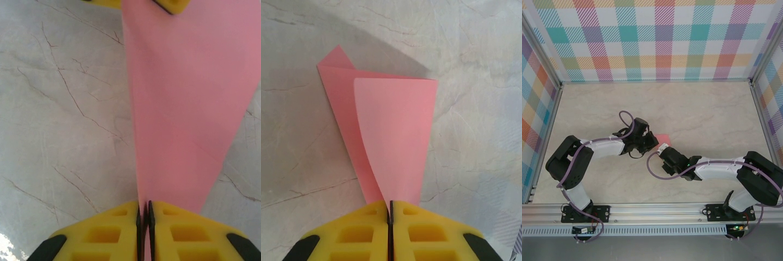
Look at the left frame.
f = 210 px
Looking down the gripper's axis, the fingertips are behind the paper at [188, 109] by 56 mm.
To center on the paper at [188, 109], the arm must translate right.
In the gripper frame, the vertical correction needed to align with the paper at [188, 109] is 27 mm up.
